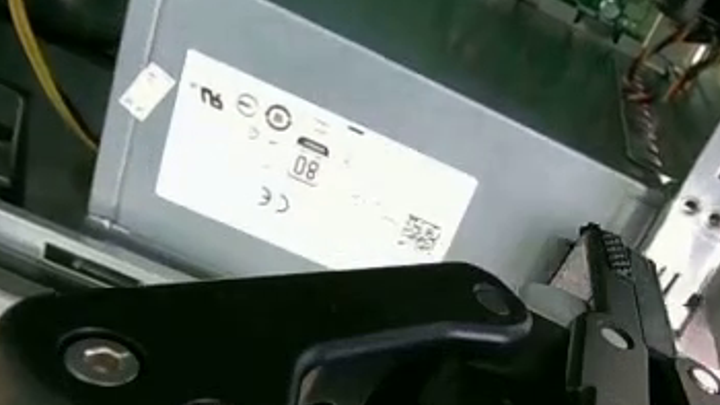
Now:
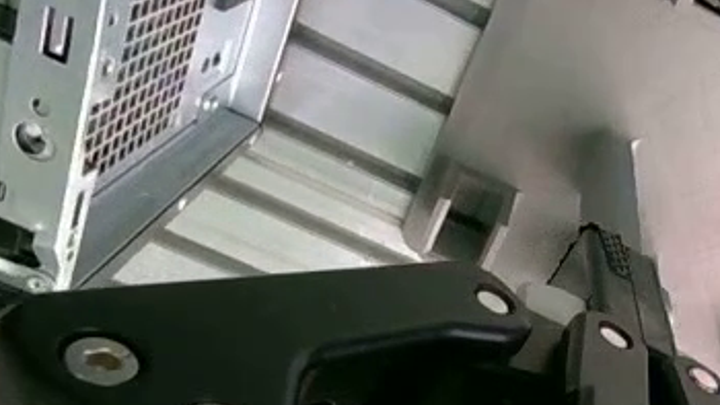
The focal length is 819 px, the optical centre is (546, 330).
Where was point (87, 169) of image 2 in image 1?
hidden
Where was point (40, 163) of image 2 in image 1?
hidden
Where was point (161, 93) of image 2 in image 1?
hidden
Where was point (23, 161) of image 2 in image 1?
hidden
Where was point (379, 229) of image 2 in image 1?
hidden
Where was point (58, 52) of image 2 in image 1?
hidden
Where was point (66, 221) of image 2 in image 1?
out of view
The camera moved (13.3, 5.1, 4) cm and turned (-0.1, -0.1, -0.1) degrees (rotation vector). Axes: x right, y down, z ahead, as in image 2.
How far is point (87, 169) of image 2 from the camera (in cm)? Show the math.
Same point in image 1: hidden, so can't triangulate
Depth by eye ≈ 19.4 cm
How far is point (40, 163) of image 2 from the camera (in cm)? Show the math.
Same point in image 1: hidden, so can't triangulate
Depth by eye ≈ 18.7 cm
